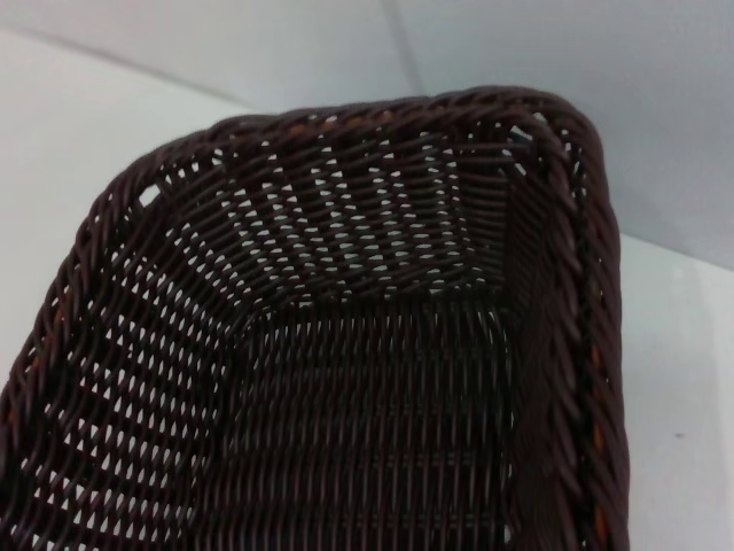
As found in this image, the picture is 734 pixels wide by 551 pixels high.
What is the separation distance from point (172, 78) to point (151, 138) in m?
0.063

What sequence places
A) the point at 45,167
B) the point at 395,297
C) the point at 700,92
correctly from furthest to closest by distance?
the point at 45,167 → the point at 395,297 → the point at 700,92

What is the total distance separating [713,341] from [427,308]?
13.4cm

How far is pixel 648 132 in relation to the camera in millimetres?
288

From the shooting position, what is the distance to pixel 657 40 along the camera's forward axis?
0.814ft

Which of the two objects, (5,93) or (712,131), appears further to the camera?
(5,93)

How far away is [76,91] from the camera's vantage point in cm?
56.2

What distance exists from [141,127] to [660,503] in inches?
16.22

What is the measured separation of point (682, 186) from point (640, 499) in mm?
135

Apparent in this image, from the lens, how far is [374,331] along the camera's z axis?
36.3 cm

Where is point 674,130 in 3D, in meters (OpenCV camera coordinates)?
(0.120, -0.059, 0.280)

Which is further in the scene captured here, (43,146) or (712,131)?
(43,146)

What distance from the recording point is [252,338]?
380mm

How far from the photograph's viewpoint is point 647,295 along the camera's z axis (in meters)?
0.341

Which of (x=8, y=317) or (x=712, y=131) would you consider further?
(x=8, y=317)

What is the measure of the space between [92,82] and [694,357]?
48.5 centimetres

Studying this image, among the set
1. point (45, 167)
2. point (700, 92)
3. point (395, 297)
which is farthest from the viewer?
point (45, 167)

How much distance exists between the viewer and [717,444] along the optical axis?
0.964ft

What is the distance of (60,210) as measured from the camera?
47.5cm

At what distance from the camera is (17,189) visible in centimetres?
50.4

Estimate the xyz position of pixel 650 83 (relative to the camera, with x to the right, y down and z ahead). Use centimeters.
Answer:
(10.5, -7.4, 26.6)

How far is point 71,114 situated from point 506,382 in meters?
0.407

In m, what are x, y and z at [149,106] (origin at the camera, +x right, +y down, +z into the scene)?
(-0.167, -0.127, 0.520)
